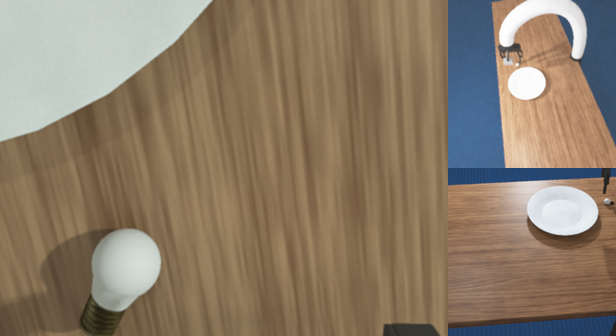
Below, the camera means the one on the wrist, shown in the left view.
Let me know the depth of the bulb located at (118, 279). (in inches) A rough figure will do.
6 in.
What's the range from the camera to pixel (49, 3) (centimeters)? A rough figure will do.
13 cm.
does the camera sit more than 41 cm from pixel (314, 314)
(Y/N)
N.
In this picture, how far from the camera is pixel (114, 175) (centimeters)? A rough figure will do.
16 cm.
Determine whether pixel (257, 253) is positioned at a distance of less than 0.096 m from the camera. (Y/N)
N.
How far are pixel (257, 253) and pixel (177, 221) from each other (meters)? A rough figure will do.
0.03 m.
